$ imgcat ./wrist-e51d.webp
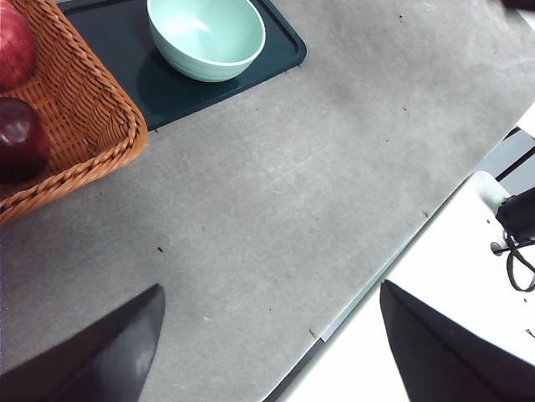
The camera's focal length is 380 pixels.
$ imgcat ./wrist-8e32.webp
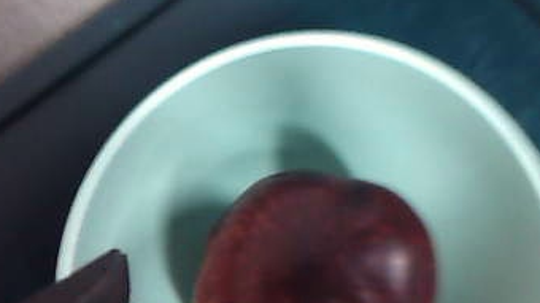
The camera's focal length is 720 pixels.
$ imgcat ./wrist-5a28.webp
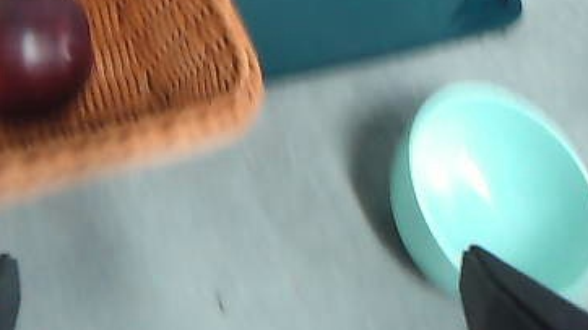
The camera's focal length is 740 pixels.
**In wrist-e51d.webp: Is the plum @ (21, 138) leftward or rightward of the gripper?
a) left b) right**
a

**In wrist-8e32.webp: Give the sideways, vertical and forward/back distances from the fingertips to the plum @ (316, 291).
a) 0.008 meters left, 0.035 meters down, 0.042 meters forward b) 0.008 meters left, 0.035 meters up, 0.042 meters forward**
a

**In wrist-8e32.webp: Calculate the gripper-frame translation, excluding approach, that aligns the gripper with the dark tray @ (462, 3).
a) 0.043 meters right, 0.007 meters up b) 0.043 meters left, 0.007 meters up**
a

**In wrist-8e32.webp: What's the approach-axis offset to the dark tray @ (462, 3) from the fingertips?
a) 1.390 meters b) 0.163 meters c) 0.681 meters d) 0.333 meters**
b

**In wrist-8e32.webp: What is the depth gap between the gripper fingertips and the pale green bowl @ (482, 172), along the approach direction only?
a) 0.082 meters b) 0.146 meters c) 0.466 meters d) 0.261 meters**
a

